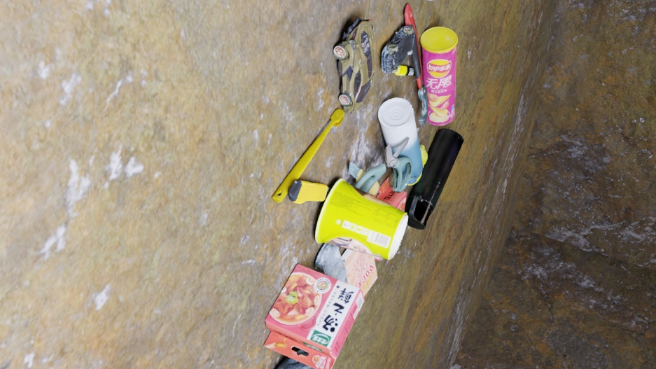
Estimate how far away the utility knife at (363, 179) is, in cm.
114.4
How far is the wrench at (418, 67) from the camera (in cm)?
120.1
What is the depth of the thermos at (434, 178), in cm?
149.0
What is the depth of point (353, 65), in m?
0.92
